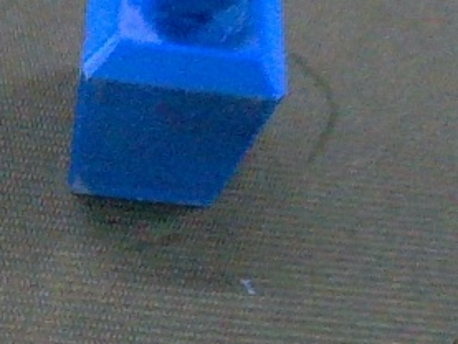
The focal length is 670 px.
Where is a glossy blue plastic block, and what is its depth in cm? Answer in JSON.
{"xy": [182, 83], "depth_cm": 15.0}
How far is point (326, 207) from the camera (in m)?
0.222
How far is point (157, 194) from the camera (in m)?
0.210
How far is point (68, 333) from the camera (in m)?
0.191
